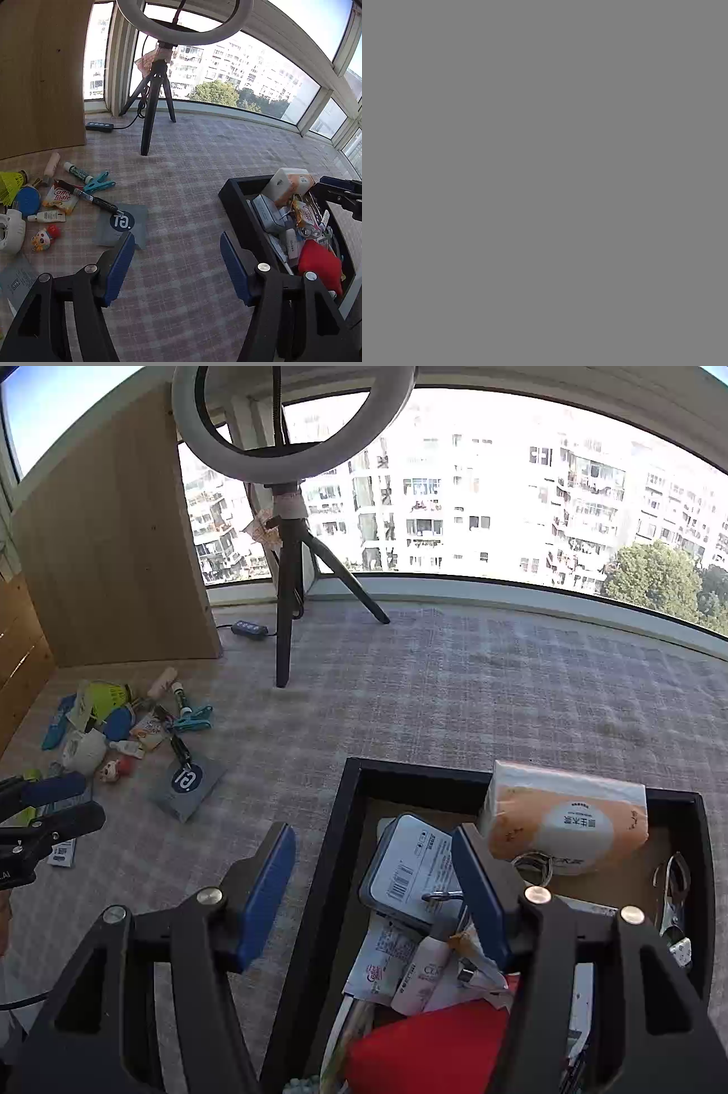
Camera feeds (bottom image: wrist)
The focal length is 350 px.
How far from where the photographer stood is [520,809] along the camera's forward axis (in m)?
0.18

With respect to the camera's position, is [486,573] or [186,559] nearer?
[186,559]

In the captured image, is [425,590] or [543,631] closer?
[543,631]

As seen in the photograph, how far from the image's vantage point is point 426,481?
346 mm

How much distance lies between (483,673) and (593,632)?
0.20 meters

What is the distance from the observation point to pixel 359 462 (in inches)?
13.44

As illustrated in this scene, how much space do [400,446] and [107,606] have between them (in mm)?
485

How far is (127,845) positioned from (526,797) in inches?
14.59

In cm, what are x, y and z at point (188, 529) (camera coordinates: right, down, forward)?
(-21.5, -24.3, 32.7)

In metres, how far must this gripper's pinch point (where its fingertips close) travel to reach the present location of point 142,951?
0.09

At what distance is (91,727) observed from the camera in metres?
0.38

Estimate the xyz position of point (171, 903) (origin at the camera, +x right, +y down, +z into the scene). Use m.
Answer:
(-0.176, 0.155, 0.247)

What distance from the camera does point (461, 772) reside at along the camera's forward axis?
242 mm

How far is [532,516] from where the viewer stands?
13.36 inches

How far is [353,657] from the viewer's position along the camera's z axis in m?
0.40

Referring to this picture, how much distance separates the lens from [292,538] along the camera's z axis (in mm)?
315

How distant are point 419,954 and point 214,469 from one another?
0.45m

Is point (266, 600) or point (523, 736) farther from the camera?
point (266, 600)

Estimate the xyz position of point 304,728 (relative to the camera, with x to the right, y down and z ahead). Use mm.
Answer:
(-61, -2, 348)

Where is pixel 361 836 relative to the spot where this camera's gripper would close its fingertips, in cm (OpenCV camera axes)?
(-0.7, 4.3, 13.2)

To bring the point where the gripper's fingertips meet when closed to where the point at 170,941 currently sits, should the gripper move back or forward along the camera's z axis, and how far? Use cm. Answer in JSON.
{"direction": "back", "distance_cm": 7.2}

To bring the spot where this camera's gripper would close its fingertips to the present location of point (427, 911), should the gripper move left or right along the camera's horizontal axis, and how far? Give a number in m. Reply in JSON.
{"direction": "right", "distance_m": 0.035}

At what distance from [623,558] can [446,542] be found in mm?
258

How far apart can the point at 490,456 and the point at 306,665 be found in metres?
0.35

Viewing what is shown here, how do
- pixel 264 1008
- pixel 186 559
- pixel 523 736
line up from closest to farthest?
1. pixel 264 1008
2. pixel 523 736
3. pixel 186 559

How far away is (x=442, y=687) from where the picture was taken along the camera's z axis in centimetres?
35.8

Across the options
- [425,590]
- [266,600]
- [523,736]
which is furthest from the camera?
[266,600]
